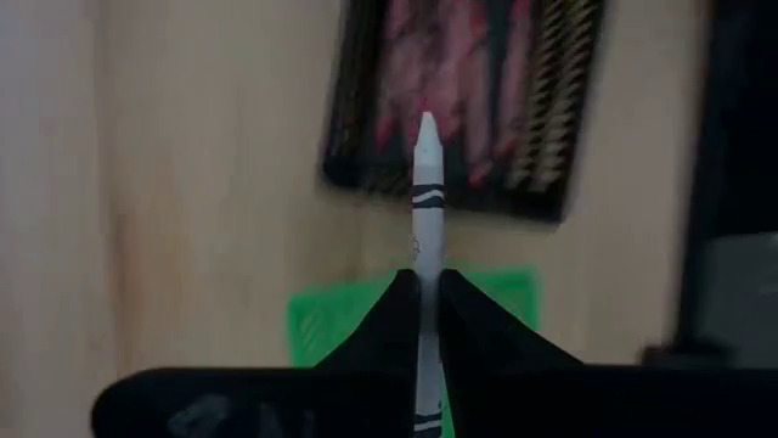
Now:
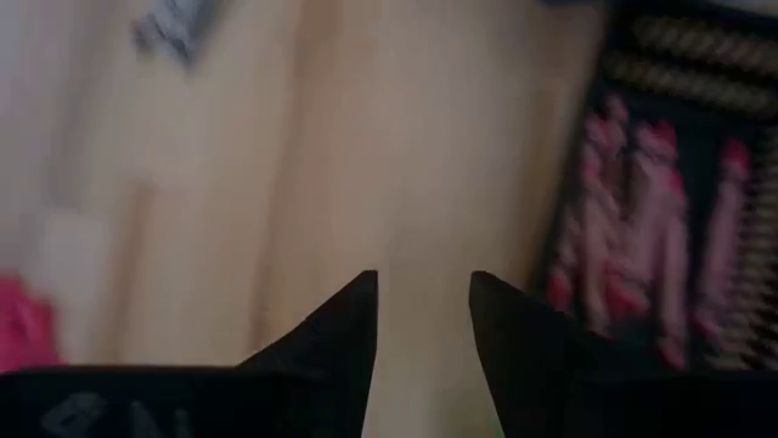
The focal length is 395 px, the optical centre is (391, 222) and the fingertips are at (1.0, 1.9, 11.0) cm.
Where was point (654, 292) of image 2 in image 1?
[464, 107]
